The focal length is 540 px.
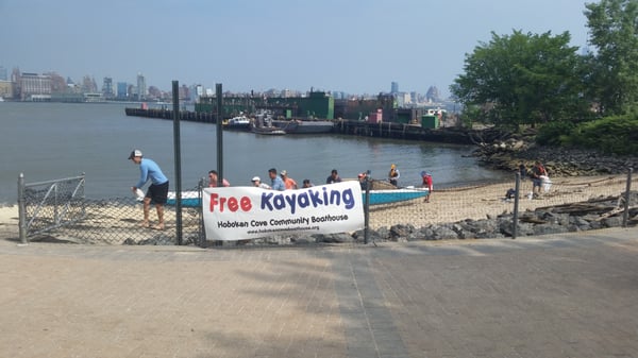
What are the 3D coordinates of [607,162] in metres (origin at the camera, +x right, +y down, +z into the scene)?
(17.92, -1.06, 33.28)

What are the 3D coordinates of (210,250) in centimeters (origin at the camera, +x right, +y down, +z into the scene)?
(-170, 111, 837)

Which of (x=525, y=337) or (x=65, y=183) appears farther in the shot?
(x=65, y=183)

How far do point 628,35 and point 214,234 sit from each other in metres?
44.1

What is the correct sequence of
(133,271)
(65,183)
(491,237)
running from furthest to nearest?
1. (65,183)
2. (491,237)
3. (133,271)

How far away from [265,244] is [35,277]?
3.34 m

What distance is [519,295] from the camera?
20.9 ft

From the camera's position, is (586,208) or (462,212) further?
(462,212)

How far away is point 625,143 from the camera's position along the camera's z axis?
114 feet

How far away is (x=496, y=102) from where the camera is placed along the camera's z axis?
176 ft

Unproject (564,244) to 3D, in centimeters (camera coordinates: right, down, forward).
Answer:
(400, 108, 876)

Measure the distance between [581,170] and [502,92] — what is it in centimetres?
1992

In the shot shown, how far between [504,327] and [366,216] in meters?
3.38

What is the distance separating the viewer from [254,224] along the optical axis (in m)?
8.37

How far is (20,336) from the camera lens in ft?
16.4

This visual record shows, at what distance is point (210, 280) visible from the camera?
6.82m

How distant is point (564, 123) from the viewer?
4275 centimetres

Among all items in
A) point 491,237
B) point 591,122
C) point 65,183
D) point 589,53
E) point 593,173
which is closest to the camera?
point 491,237

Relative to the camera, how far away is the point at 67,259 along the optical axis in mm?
7699

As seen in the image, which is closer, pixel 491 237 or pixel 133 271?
pixel 133 271

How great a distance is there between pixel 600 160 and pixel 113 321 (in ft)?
114

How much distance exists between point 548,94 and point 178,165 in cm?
4533

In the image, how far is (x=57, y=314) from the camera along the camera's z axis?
5.58 metres
